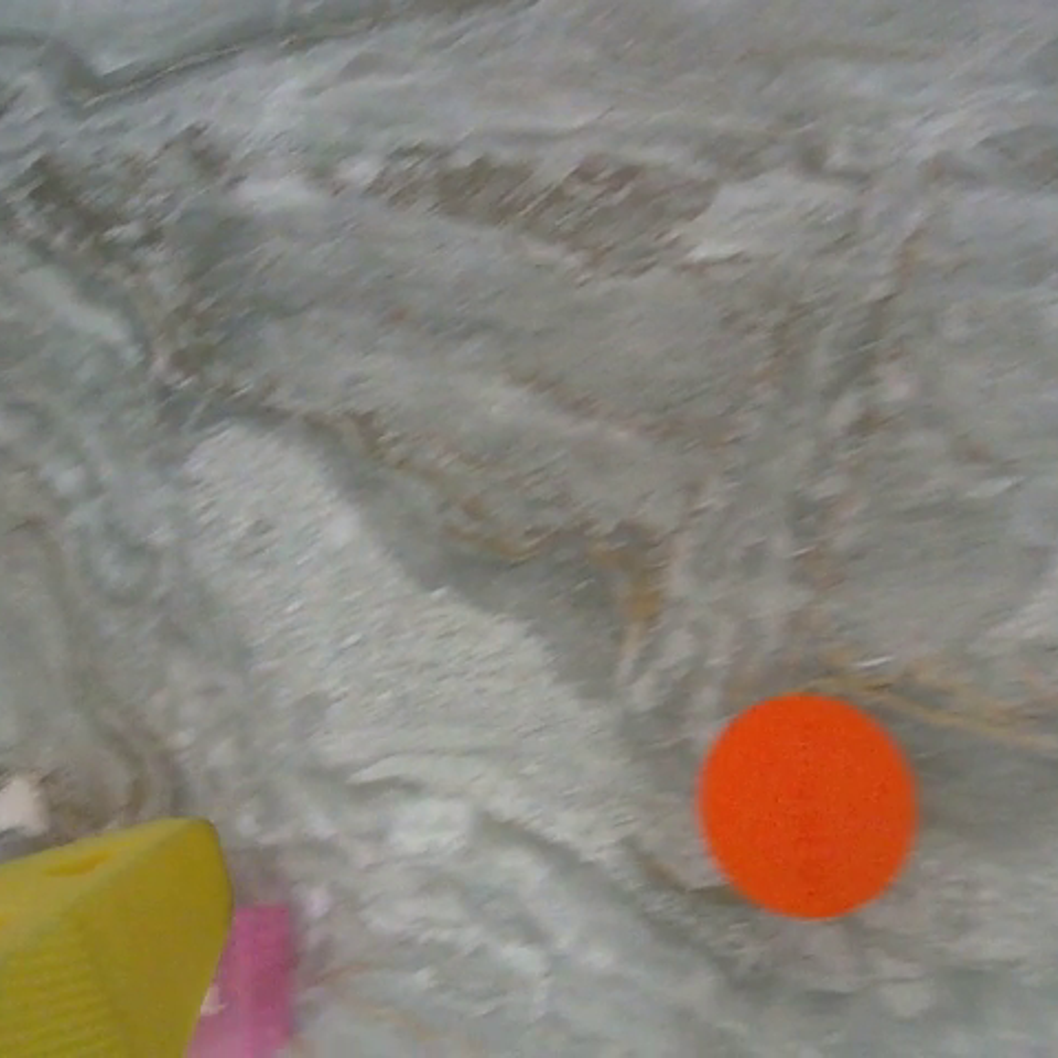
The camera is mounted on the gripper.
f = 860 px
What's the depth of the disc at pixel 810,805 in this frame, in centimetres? 19.8 centimetres, roughly.
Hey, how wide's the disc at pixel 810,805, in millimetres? It's about 49 millimetres across.
